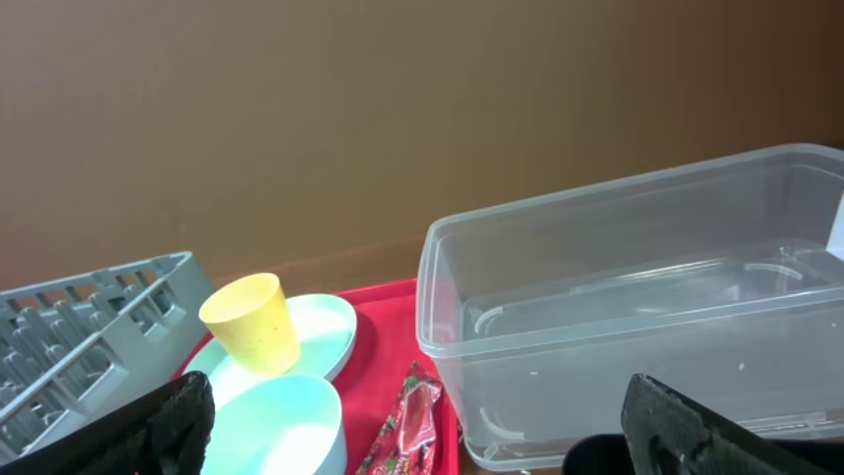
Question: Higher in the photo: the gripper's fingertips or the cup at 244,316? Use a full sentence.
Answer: In the photo, the cup at 244,316 appears higher than the gripper's fingertips.

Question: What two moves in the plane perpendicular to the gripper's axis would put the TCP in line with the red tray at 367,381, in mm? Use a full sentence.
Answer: The in-plane displacement from the gripper axis to the red tray at 367,381 amounts to 46 millimetres to the left and 203 millimetres down.

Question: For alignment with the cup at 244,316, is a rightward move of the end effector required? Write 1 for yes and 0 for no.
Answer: 0

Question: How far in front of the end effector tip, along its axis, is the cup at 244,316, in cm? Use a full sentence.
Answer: The gripper's remaining advance to be level with the cup at 244,316 is 23.2 centimetres.

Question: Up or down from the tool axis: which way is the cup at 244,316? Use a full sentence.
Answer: For pointing at the cup at 244,316, the required vertical shift in the gripper frame is down.

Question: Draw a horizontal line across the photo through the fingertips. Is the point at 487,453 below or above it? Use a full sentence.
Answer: The point at 487,453 appears below the fingertips in the photo.

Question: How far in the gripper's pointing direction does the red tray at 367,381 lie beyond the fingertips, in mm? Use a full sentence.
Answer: Measured along the approach axis, the fingertips are short of the red tray at 367,381 by 218 millimetres.

